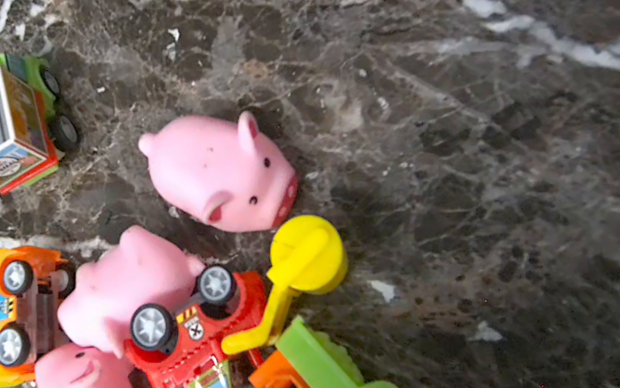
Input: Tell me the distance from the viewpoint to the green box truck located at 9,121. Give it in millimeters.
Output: Somewhere near 154mm.
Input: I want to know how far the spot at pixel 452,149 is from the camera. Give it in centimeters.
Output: Estimated at 17.0cm.
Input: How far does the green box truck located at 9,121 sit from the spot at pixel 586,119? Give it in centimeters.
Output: Somewhere around 17.3cm.
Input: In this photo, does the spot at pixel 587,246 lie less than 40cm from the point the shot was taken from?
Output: Yes
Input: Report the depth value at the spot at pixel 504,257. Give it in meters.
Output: Depth: 0.162m.
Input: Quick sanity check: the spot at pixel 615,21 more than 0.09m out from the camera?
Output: Yes
